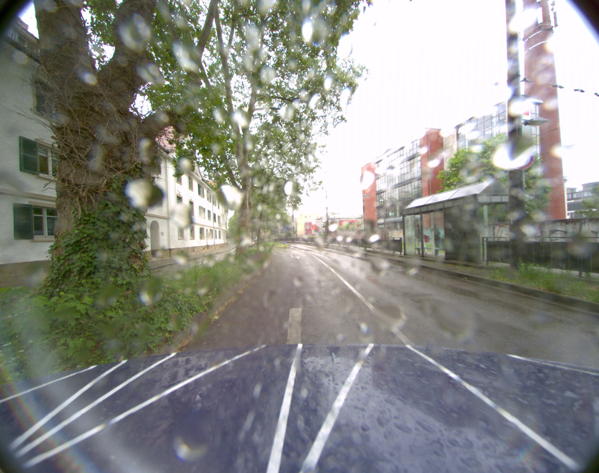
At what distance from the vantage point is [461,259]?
833cm

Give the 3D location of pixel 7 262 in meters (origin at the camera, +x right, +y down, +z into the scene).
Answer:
(-11.92, 0.98, 8.55)

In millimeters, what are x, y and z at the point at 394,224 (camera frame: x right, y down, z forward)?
(19671, -3010, 43975)

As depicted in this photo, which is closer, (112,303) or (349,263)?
(112,303)

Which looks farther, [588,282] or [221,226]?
[221,226]

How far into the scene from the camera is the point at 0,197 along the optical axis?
8371 millimetres

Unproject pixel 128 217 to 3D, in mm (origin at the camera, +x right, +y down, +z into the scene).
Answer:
(-2696, -331, 3286)

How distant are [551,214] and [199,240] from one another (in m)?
47.0

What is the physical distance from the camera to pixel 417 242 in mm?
11518

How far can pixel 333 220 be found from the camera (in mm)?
77266

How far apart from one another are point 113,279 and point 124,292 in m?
0.24

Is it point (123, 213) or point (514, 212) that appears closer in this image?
point (123, 213)

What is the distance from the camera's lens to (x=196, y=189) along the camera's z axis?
89.0 feet

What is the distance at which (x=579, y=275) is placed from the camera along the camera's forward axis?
5211mm

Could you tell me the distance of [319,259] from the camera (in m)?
14.7

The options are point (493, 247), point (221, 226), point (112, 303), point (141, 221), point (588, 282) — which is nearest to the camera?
point (112, 303)

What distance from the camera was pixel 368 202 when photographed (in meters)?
48.9

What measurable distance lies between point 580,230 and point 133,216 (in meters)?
19.4

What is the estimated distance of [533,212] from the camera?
22.8 metres

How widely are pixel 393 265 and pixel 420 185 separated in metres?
33.3

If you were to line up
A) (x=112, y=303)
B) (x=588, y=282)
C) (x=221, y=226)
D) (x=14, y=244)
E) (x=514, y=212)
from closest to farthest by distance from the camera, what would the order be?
1. (x=112, y=303)
2. (x=588, y=282)
3. (x=14, y=244)
4. (x=514, y=212)
5. (x=221, y=226)

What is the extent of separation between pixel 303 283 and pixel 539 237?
1605cm

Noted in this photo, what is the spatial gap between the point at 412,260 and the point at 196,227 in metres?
24.8
